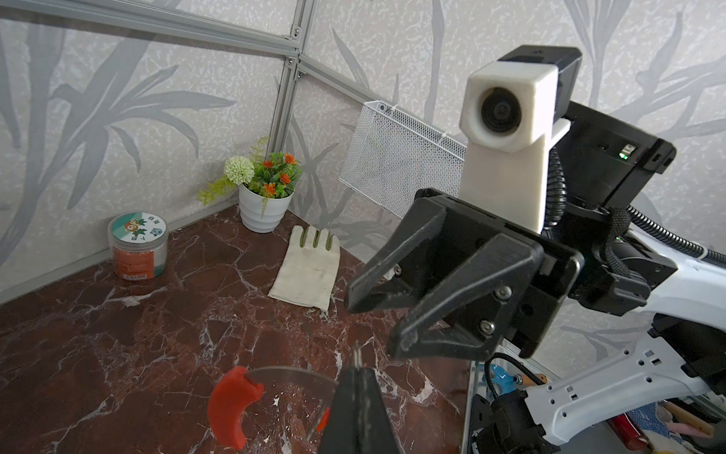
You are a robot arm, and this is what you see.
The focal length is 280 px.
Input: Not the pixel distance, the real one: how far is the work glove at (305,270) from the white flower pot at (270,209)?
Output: 15.8 cm
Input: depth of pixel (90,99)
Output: 40.9 cm
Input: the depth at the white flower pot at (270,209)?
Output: 65.5 cm
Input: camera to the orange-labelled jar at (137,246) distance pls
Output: 45.8 cm
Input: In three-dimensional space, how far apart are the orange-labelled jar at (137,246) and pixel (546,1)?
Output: 81.3 cm
